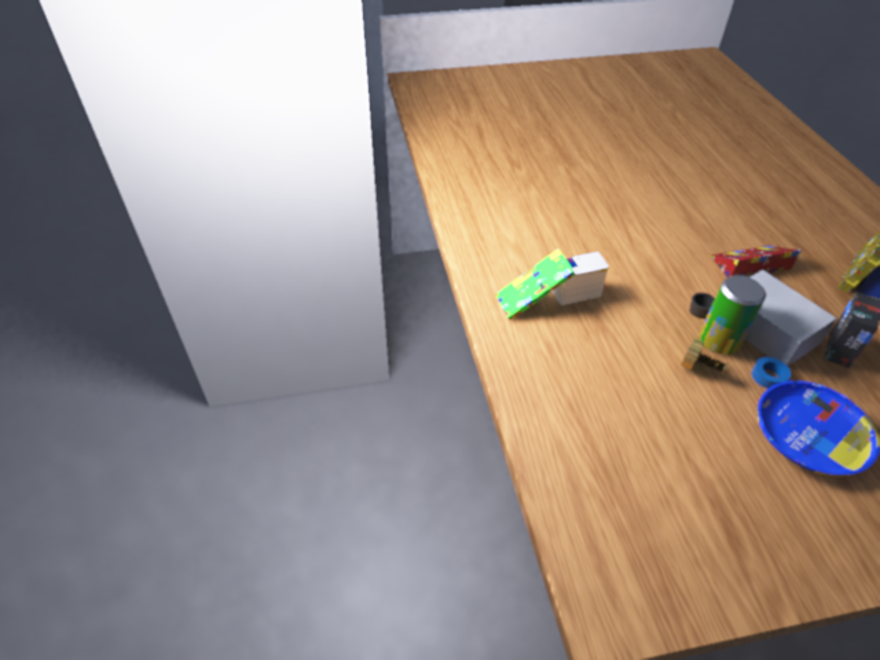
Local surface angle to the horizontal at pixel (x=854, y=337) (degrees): 90
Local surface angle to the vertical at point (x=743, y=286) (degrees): 90
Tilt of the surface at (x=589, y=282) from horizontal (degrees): 90
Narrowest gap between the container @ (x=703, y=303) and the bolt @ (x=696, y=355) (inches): 3
